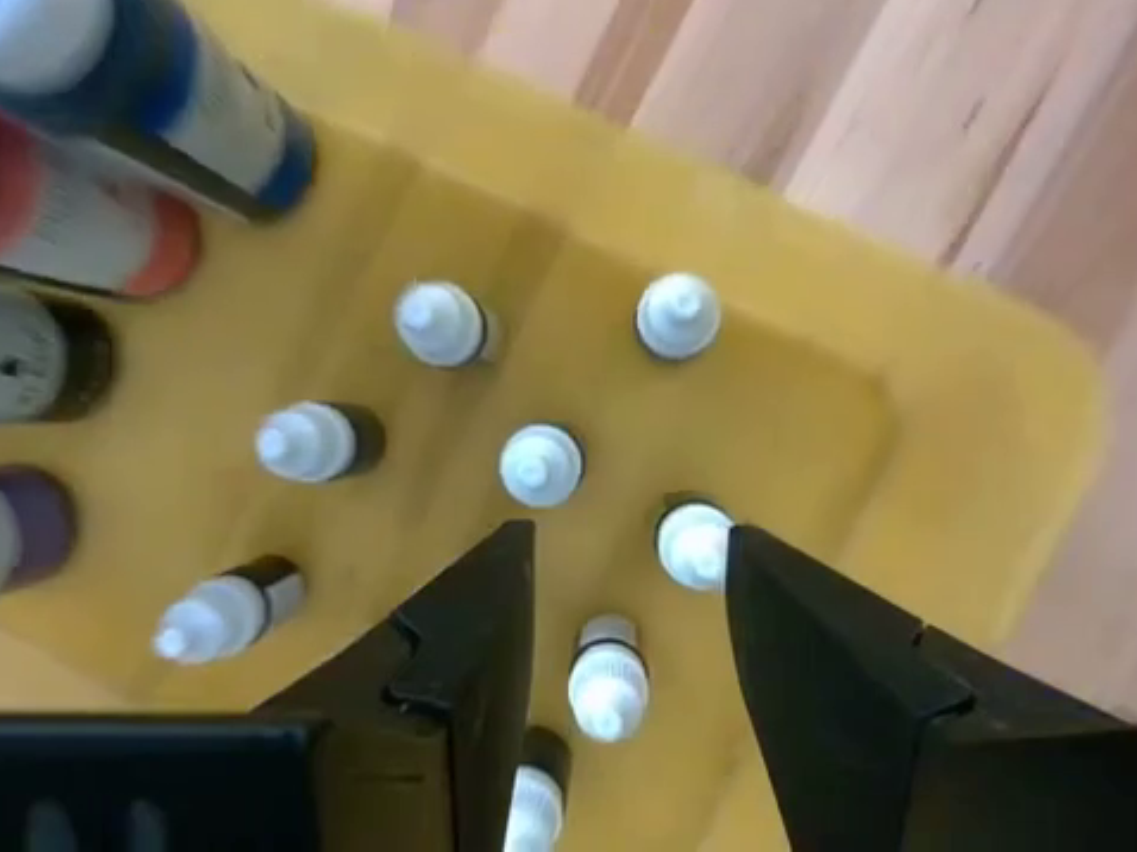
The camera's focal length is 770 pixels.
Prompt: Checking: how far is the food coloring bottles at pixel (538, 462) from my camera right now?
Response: Roughly 158 mm.

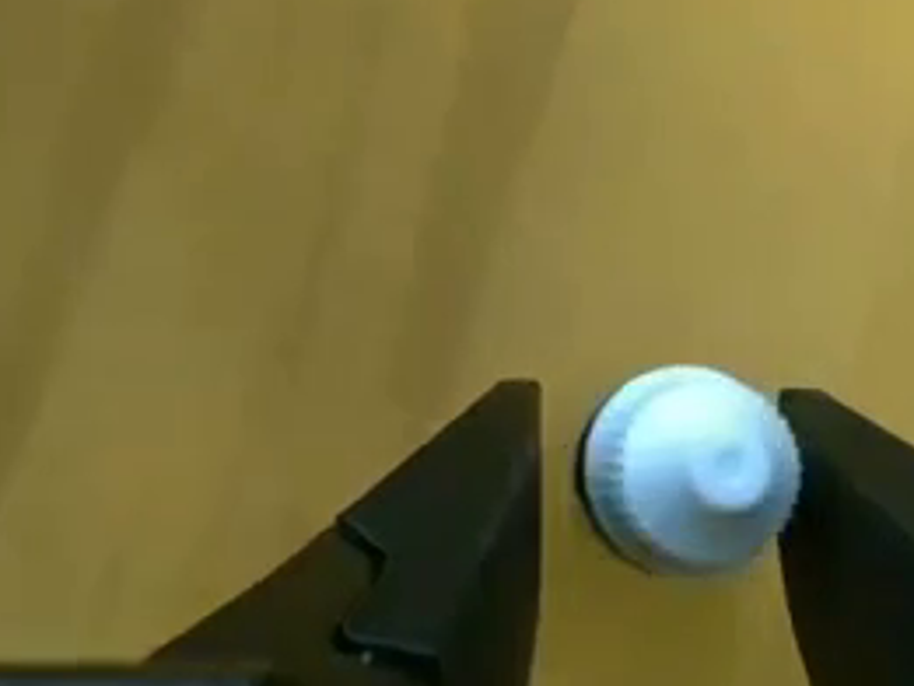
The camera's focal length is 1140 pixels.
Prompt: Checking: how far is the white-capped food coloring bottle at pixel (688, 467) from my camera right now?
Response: Roughly 87 mm.

